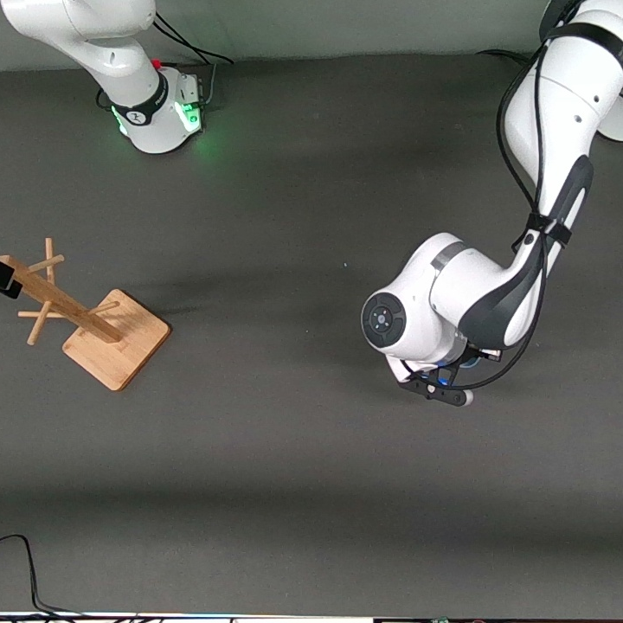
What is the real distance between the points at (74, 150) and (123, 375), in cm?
57.0
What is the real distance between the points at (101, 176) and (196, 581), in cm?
87.3
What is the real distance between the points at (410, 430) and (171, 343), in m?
0.495
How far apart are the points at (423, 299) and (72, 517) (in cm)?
76.5
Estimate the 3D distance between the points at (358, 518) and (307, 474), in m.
0.119
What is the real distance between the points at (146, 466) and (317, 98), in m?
0.860
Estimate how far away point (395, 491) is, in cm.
99.5
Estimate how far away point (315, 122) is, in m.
1.265
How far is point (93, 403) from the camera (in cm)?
107.0
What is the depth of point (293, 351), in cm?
109.2
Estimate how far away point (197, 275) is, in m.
1.159
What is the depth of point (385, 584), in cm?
94.4
